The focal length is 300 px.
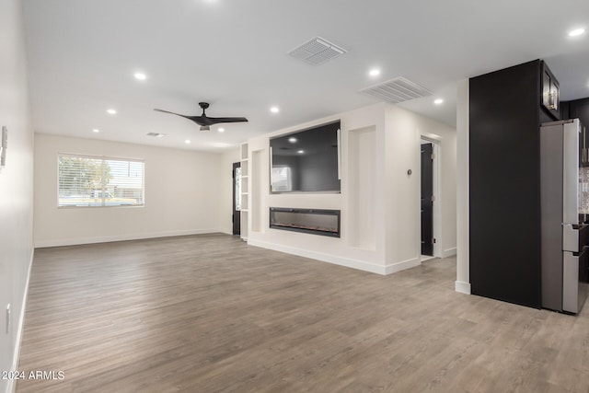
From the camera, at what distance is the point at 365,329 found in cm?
260

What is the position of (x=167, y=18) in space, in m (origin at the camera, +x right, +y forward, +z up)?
(-1.03, 2.39, 1.43)

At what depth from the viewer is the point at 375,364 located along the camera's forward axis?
2.05m

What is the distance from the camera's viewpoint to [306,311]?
2.99 m

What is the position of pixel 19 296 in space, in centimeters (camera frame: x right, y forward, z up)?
(-229, 247, -84)

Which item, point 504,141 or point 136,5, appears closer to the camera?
point 136,5

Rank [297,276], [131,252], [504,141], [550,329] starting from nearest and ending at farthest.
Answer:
[550,329]
[504,141]
[297,276]
[131,252]

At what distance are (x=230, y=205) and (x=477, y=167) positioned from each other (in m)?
7.19

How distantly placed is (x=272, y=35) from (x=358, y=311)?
9.01 ft

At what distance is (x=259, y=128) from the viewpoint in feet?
20.4

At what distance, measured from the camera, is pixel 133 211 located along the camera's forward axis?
8047mm

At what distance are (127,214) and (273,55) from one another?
22.3 ft

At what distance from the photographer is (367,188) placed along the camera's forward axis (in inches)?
195

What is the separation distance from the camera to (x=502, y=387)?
181 cm

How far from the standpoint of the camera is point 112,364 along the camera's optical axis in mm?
2053

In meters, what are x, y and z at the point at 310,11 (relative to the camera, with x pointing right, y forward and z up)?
(0.12, 2.30, 1.43)

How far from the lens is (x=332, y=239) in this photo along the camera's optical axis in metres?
5.27

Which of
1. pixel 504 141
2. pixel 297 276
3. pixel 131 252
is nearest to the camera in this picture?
pixel 504 141

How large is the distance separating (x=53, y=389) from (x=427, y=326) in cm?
278

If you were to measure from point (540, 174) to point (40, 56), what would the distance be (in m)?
5.32

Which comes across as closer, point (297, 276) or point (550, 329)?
point (550, 329)

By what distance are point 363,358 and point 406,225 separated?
10.1 ft

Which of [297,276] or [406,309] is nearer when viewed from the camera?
[406,309]
